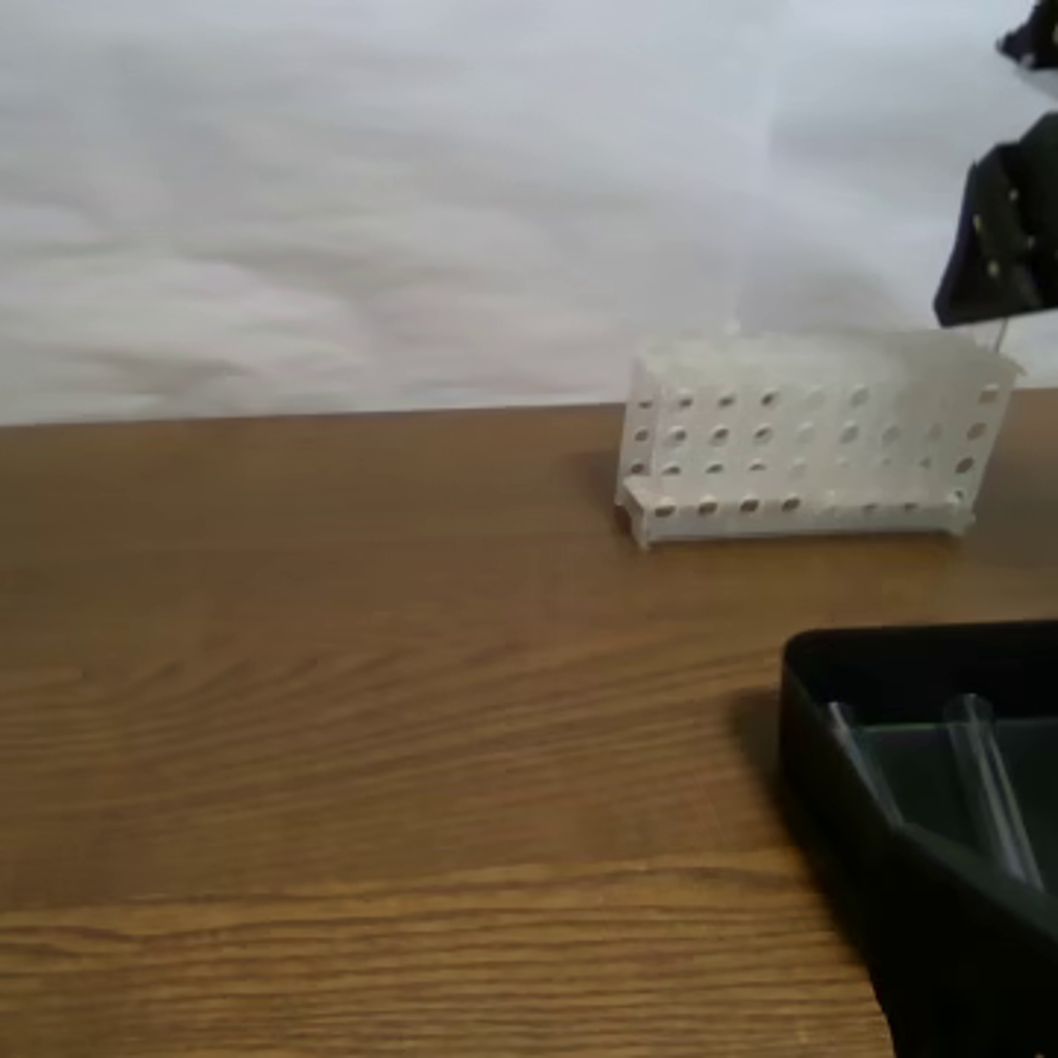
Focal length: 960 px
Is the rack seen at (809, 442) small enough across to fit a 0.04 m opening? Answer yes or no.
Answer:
no
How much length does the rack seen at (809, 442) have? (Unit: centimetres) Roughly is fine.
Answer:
That's around 19 cm.
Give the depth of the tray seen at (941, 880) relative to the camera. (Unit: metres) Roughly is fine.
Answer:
I'd say 0.08 m.
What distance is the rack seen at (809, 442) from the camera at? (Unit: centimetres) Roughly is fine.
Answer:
It's 47 cm away.
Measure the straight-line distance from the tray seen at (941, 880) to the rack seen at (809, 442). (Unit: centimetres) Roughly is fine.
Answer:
Best guess: 43 cm.
